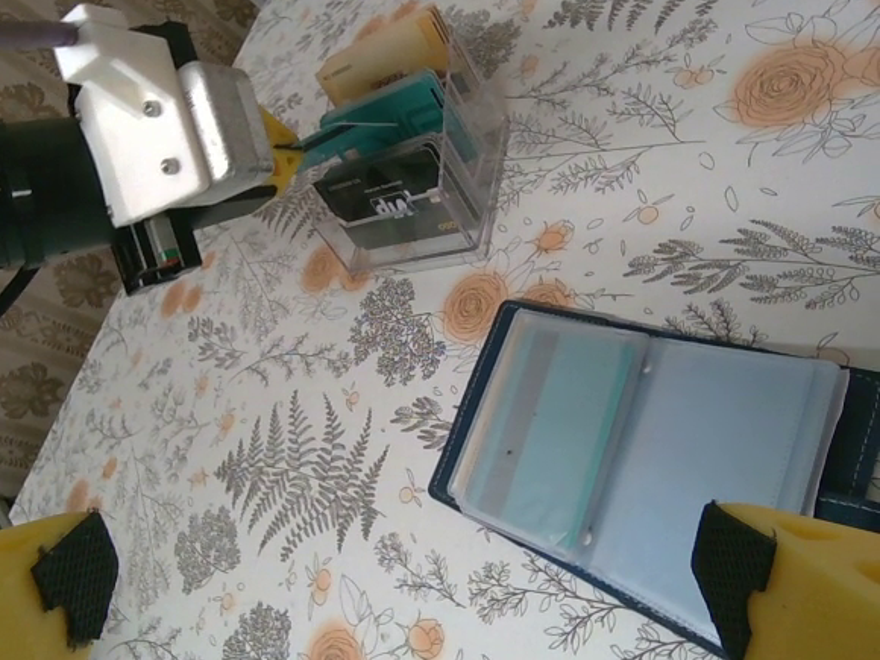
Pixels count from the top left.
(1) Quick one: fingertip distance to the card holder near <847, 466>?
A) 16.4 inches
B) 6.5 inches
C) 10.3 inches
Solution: B) 6.5 inches
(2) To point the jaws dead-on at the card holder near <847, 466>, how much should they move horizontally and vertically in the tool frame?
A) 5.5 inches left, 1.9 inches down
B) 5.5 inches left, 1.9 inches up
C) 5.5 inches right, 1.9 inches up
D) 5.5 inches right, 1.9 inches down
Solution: D) 5.5 inches right, 1.9 inches down
